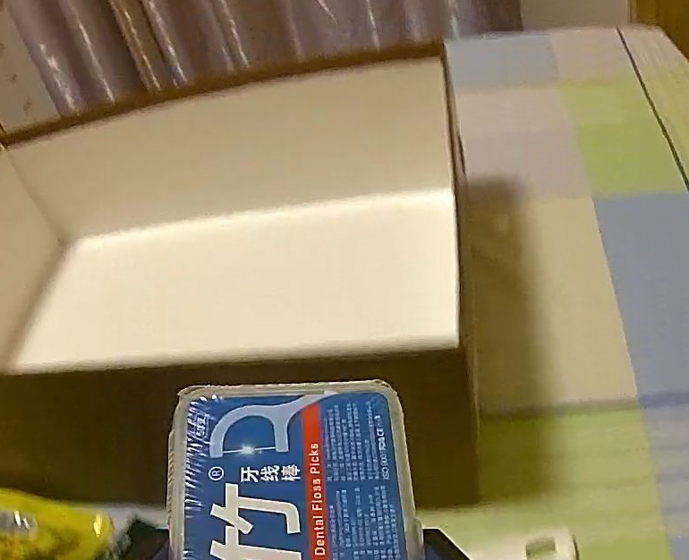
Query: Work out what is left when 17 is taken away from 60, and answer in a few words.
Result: 43 is left
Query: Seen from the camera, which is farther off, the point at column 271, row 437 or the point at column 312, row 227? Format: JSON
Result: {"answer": "point at column 312, row 227"}
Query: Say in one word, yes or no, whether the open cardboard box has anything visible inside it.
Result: No
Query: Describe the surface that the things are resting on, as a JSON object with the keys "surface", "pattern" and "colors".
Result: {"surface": "table covered with a cloth", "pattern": "checked", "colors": ["green", "blue", "beige"]}
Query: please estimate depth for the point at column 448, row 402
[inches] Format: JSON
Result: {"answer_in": 9.1}
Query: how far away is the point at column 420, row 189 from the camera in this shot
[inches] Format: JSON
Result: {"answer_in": 18.4}
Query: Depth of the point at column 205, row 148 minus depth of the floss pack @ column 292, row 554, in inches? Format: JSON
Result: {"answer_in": 13.9}
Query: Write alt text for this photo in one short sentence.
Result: A blue pack of dental floss picks is held in front of an open, white-lined box on a checked tablecloth.
